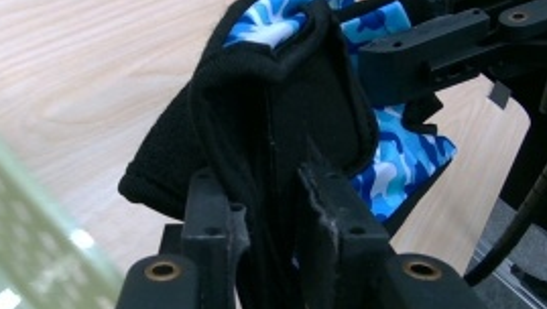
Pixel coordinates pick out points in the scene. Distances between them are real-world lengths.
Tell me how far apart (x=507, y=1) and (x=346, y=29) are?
0.067m

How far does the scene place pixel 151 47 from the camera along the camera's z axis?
12.78 inches

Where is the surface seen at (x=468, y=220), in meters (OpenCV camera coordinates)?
(0.153, 0.052, 0.361)

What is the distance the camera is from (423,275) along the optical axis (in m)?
0.067

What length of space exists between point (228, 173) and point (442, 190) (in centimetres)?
31.6

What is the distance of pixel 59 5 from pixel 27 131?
0.119 metres

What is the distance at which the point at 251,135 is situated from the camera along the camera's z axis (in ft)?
0.313

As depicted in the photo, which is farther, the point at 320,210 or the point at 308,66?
the point at 308,66

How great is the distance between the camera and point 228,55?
0.292 feet

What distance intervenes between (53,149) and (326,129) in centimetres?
19.0

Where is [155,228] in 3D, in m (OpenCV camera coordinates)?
(-0.066, 0.041, 0.239)

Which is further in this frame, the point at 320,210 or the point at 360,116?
the point at 360,116

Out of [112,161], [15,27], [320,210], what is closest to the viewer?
[320,210]

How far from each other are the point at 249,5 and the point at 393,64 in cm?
5.7

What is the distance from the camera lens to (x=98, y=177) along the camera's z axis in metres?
0.243

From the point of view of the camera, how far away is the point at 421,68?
147mm

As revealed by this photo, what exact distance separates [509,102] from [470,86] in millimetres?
52

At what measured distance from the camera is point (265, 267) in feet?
0.303

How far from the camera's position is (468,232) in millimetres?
353

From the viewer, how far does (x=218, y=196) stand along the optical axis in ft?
0.286

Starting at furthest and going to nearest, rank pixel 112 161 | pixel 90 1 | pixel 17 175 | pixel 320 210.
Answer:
pixel 90 1 > pixel 112 161 > pixel 17 175 > pixel 320 210

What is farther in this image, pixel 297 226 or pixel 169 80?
pixel 169 80

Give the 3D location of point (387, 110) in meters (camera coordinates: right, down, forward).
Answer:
(0.038, -0.015, 0.155)
